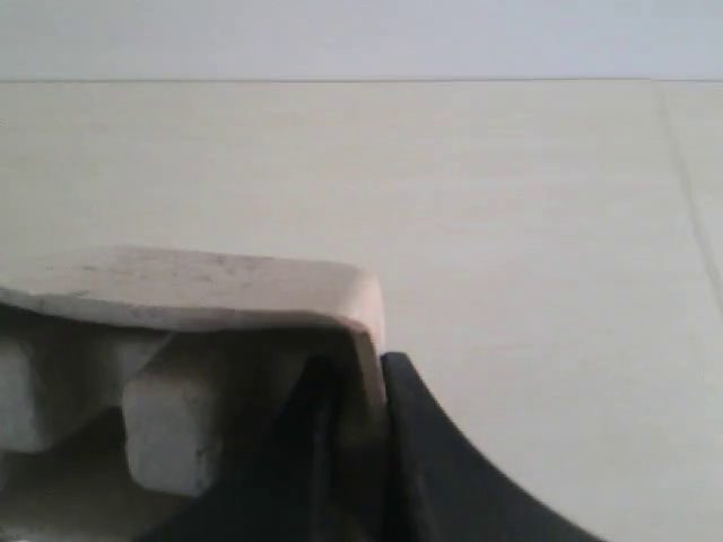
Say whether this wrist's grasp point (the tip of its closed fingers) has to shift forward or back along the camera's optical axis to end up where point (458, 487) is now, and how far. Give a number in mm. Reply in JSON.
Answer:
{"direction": "back", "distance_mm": 50}

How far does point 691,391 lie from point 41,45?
0.64 meters

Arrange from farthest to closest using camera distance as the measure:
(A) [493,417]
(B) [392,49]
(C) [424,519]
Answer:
(B) [392,49] → (A) [493,417] → (C) [424,519]

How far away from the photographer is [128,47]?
500 millimetres

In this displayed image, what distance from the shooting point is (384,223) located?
514 mm

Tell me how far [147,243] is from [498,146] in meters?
0.35

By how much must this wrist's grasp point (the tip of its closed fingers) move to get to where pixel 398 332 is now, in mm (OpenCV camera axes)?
(34, 41, 354)

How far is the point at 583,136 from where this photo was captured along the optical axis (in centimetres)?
57.8

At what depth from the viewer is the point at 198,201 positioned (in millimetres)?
502

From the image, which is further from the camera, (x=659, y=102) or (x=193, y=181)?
(x=659, y=102)

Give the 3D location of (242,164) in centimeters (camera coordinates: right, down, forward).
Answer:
(-11.0, -7.8, 52.2)

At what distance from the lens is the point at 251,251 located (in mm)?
488

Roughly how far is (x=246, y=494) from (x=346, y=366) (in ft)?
0.14

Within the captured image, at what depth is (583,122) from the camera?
58.4cm

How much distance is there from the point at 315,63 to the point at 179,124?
144 mm

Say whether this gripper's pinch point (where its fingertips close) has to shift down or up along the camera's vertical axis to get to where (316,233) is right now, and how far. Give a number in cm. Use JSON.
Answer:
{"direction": "up", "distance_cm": 4.5}

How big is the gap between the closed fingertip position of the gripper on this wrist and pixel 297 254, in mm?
377

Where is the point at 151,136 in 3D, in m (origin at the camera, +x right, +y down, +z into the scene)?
(-0.194, -0.104, 0.524)

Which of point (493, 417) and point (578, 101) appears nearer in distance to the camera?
point (493, 417)

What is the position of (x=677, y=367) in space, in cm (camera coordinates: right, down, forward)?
(27.5, 10.4, 48.6)

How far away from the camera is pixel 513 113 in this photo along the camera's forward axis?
1.901 ft

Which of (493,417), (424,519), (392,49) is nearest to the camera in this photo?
(424,519)

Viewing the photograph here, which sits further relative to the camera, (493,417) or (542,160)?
(542,160)

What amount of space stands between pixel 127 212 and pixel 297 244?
0.495 ft

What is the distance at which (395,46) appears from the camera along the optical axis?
0.53 m

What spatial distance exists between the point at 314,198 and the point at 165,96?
17.9 cm

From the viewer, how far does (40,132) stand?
513 millimetres
